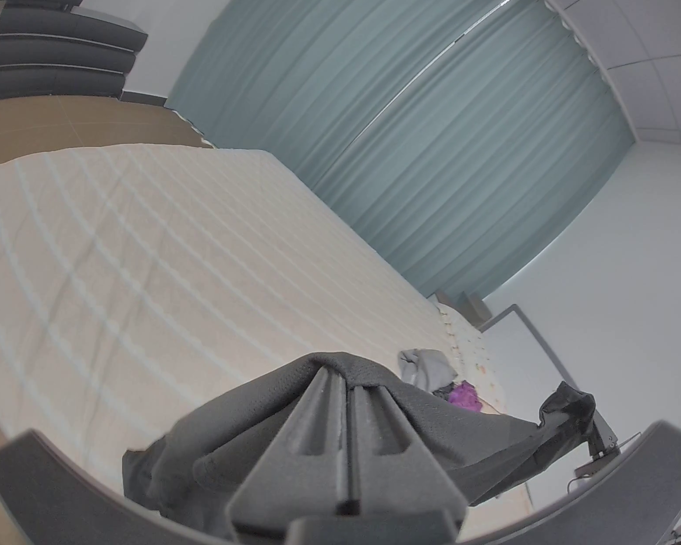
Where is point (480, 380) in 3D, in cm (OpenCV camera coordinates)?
(68.5, 55.0, 96.7)

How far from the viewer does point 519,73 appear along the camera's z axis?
0.95m

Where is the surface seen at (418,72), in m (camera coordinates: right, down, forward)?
(0.514, -1.309, 1.111)

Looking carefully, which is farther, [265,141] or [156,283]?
[265,141]

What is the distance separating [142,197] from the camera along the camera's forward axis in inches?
15.81

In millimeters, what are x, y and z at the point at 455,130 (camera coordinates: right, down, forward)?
(781, -947, 1251)

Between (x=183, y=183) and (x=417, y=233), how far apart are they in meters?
1.50

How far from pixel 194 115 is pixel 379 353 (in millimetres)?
2200

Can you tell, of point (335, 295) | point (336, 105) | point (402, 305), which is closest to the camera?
point (335, 295)

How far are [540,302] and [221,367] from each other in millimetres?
1859

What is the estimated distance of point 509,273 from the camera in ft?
5.46

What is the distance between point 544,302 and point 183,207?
6.566ft

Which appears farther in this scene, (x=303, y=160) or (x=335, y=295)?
(x=303, y=160)

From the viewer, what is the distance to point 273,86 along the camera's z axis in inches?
50.64

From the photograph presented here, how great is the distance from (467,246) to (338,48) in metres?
1.74

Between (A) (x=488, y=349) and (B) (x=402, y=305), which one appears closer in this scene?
(B) (x=402, y=305)

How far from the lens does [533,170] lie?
1.25 metres

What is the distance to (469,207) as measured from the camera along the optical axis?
4.839 feet

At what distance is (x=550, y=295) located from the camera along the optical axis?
122.7 cm

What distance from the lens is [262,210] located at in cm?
76.0

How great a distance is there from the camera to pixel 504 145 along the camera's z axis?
122.4 centimetres

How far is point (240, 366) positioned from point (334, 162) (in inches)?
57.69

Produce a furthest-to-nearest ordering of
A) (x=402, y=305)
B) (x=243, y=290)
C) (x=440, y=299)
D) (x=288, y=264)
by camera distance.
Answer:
(x=440, y=299)
(x=402, y=305)
(x=288, y=264)
(x=243, y=290)
